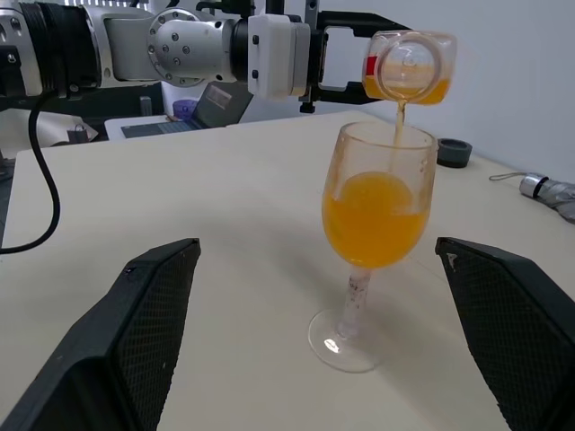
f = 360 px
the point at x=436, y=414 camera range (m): 0.24
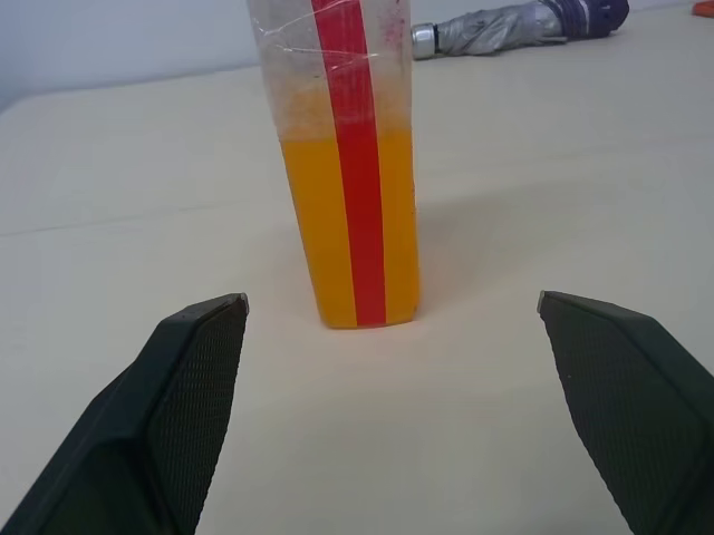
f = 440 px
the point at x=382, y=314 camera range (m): 0.18
